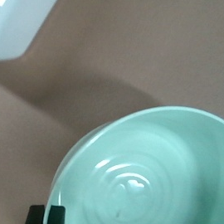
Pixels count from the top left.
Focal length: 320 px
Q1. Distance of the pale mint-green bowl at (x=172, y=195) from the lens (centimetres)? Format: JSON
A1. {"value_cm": 20.3}

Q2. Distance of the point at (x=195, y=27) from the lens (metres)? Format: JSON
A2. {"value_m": 0.204}

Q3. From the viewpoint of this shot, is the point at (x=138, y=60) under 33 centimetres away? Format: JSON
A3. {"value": true}

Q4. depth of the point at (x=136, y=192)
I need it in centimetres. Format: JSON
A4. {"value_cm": 20.0}

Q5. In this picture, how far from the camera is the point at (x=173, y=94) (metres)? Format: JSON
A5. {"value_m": 0.207}

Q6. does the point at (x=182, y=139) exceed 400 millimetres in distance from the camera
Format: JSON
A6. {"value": false}

